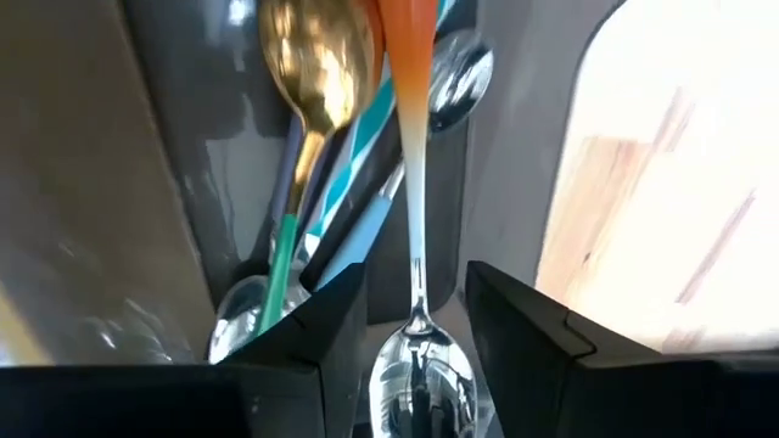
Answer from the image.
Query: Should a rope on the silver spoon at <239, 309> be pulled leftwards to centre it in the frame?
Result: No.
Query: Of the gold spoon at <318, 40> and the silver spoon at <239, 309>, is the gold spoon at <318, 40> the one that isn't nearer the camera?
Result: No.
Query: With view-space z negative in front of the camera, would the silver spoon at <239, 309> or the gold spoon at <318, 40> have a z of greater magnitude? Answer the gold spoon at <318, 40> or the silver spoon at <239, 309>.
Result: The silver spoon.
